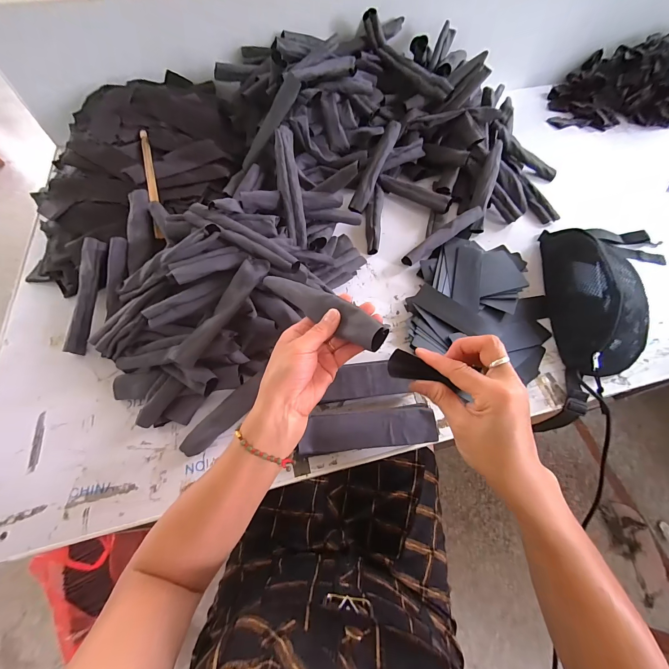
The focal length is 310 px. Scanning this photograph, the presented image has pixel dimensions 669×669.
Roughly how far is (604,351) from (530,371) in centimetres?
10.2

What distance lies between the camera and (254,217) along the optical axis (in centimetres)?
48.5

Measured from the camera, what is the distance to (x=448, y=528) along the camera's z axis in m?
1.03

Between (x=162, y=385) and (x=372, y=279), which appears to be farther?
(x=372, y=279)

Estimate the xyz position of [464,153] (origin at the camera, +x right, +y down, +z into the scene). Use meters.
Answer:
(0.259, -0.362, 0.611)

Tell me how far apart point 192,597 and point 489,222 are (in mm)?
754

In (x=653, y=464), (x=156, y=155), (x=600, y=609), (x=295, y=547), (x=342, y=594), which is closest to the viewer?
(x=600, y=609)

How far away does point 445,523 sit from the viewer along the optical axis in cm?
103.0

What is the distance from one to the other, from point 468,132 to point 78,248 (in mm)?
768

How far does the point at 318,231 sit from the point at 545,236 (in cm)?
44.8

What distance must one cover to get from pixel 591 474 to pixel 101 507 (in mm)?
1391

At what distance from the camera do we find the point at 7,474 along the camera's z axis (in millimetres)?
401

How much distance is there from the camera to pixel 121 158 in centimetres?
56.2

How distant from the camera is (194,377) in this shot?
1.388 ft

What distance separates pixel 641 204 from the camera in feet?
2.19

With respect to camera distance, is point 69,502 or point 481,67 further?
point 481,67

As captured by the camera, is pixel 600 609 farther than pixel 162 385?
No

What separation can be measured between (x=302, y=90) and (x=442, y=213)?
0.35m

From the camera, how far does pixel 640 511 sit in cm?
107.0

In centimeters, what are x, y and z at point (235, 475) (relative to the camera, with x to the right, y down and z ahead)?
(-9.7, 13.8, 30.1)

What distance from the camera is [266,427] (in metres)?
0.30

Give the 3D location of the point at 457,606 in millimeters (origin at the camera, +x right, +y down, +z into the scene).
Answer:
(381, 841, 945)

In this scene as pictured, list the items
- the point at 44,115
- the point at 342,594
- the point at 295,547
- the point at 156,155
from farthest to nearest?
the point at 44,115 → the point at 156,155 → the point at 295,547 → the point at 342,594
